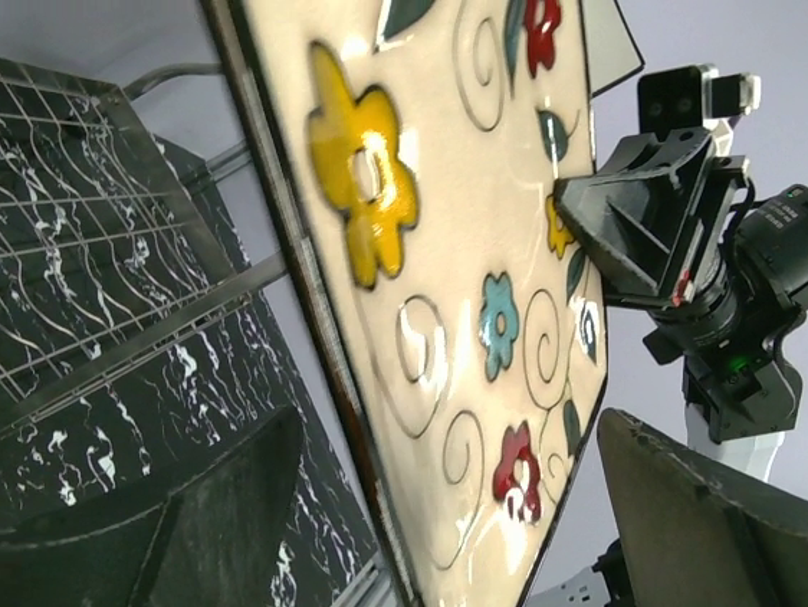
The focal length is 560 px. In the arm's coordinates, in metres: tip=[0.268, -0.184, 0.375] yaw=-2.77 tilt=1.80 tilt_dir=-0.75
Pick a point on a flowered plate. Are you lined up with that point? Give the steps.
Flowered plate: at (416, 125)
Spot straight below the gripper: (453, 423)
Offset right in the picture ≈ -0.070 m
Offset up in the picture ≈ 0.009 m
Picture right, in the arm's axes = (cos(yaw), sin(yaw)) = (cos(-2.77), sin(-2.77)) = (-0.932, -0.363)
Picture up, in the arm's axes = (-sin(yaw), cos(yaw)) = (0.363, -0.932)
Move = offset right × picture right + offset up × picture up = -0.070 × (-0.932, -0.363) + 0.009 × (0.363, -0.932) = (0.069, 0.017) m
Target = tip + move = (0.268, -0.184) + (0.069, 0.017) = (0.337, -0.167) m
Distance to move = √(0.069² + 0.017²) = 0.071 m
Lined up (within 0.02 m)? 0.071 ≥ 0.02, so no
